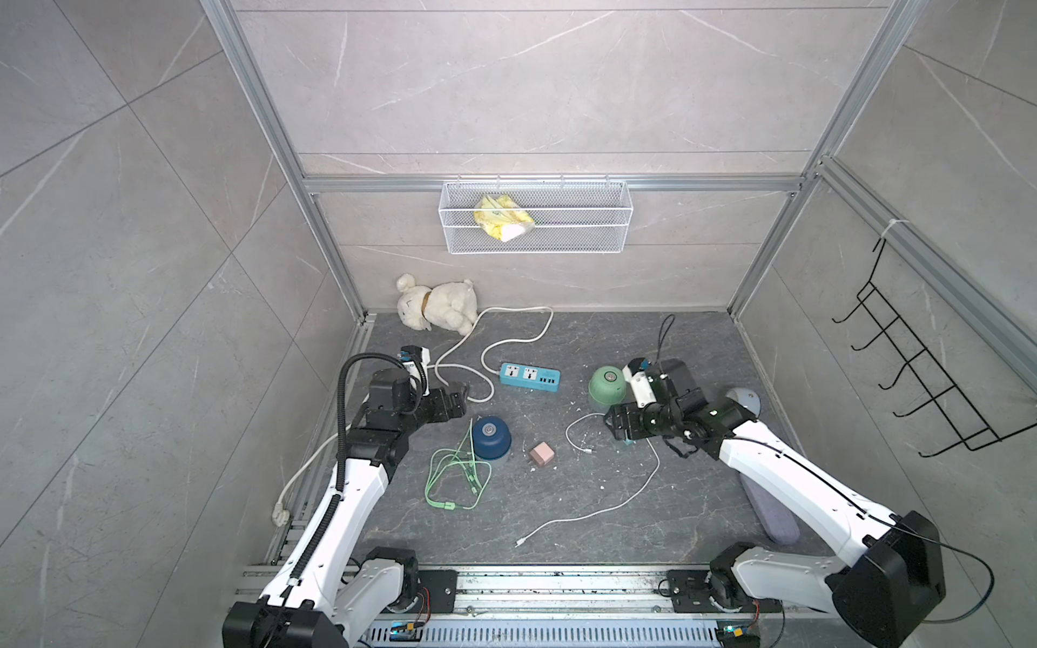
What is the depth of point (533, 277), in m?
1.174
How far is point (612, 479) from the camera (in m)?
0.895
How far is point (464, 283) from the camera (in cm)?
116.7
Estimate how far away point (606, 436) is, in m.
0.965
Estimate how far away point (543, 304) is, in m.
1.268
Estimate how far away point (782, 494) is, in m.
0.488
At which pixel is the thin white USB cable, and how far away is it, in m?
(650, 444), 0.946 m
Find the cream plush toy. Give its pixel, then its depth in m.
(457, 311), 1.107 m
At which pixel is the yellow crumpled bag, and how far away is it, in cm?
(502, 216), 86.5 cm
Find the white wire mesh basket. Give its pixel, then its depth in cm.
(567, 211), 92.8 cm
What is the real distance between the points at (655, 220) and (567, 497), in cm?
72.8
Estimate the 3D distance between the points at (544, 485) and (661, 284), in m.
0.696
